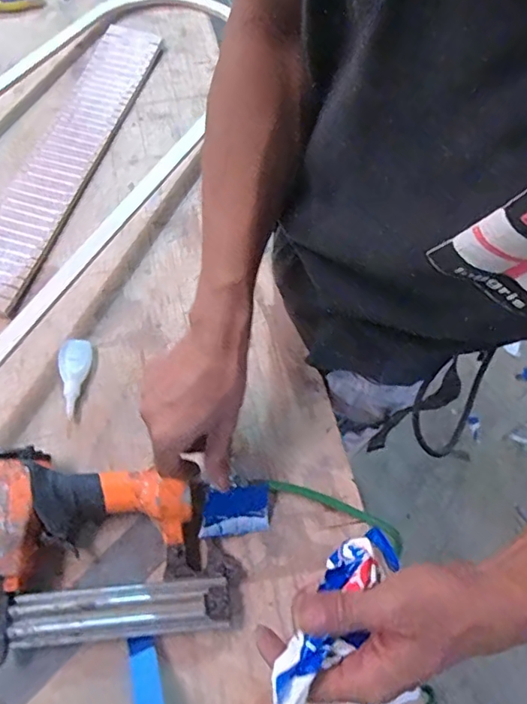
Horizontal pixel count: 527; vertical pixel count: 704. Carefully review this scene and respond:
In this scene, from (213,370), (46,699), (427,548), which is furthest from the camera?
(427,548)

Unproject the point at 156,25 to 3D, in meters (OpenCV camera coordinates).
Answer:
(-0.168, -0.514, 0.746)

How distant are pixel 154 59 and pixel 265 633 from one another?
0.743 meters

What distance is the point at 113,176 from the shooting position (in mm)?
645

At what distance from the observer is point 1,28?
71.9 centimetres

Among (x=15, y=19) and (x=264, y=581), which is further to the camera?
(x=15, y=19)

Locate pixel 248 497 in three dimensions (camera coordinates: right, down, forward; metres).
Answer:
(-0.017, 0.137, 0.514)

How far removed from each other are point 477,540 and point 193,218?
1085mm

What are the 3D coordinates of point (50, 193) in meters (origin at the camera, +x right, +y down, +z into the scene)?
(-0.275, -0.205, 0.618)

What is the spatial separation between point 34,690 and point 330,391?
0.389m

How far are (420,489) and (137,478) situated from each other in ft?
3.499

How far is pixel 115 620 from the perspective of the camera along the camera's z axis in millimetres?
456

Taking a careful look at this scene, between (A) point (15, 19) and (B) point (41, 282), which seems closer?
(B) point (41, 282)

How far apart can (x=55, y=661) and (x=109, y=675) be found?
0.049 metres

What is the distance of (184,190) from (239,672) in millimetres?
526

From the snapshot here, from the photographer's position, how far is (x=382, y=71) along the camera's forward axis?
353 mm

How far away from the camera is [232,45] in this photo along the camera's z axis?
1.204ft

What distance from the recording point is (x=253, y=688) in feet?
1.559

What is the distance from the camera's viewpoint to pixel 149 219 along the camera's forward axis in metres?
0.634

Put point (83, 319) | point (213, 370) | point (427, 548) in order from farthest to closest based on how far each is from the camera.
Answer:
point (427, 548) → point (83, 319) → point (213, 370)

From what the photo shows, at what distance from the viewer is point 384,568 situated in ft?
1.313

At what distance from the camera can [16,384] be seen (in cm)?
53.8
